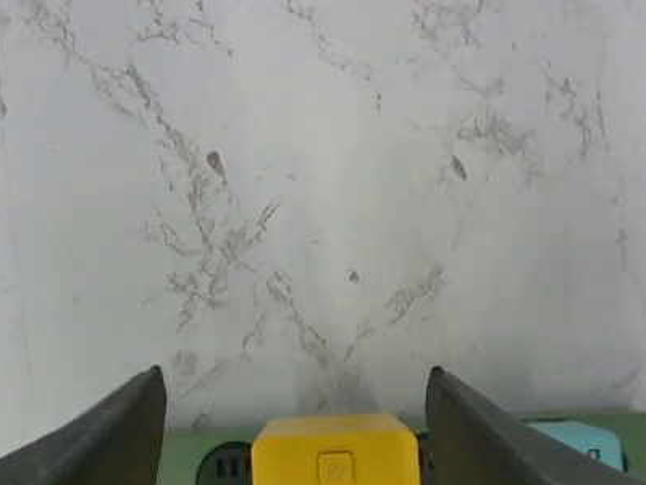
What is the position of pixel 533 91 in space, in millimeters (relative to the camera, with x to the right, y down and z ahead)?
(113, -80, 350)

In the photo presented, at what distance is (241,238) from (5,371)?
0.458 ft

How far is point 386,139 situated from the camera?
34.3 cm

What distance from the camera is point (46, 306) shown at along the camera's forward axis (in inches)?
12.67

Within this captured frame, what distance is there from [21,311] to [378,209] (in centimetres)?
19.4

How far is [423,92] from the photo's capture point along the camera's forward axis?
0.349 meters

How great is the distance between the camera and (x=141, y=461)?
0.378 ft

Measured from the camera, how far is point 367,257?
1.081ft

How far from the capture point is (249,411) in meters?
0.312

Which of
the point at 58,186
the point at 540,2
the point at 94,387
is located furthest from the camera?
the point at 540,2

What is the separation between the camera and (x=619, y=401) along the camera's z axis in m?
0.316

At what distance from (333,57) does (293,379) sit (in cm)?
17.4

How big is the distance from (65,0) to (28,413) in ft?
0.742

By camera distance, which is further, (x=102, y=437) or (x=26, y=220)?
(x=26, y=220)

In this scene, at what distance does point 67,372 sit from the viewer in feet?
1.033

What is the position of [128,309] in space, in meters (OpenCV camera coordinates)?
(-0.101, 0.035, 0.322)

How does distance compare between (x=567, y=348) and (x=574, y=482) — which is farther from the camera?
(x=567, y=348)

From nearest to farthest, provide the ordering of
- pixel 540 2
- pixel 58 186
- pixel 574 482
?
pixel 574 482
pixel 58 186
pixel 540 2

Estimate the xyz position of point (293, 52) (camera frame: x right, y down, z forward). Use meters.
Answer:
(-0.017, -0.103, 0.353)

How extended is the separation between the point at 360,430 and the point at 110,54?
0.250 m

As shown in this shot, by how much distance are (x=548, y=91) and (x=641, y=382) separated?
16.0 centimetres

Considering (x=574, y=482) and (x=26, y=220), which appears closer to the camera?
(x=574, y=482)

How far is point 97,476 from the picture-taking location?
0.315 feet
